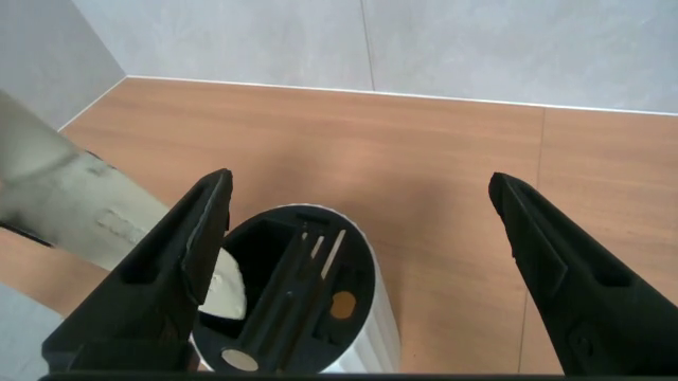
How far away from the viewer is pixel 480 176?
22.03 inches

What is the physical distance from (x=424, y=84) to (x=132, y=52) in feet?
2.630

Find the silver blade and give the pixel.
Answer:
[79,218]

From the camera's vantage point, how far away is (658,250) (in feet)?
1.404

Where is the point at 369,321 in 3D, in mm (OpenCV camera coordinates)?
(22, 91, 239)

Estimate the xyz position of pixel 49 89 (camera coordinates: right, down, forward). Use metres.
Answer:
(-0.735, -0.257, 0.877)

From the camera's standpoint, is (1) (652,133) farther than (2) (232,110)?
No

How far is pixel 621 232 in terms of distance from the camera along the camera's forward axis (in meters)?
0.454

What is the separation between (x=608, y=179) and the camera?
20.18 inches

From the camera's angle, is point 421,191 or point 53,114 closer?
point 421,191

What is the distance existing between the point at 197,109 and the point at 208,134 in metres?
0.130

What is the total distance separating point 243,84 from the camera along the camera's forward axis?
34.28 inches

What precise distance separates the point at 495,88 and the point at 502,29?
0.353 feet

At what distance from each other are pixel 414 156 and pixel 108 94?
917 millimetres

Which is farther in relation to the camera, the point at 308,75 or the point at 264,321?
the point at 308,75

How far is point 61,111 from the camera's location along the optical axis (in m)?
0.909

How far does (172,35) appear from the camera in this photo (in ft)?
2.731

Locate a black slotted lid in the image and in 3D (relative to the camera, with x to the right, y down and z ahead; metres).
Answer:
(318,286), at (-0.014, 0.071, 0.256)

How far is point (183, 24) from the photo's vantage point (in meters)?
0.791
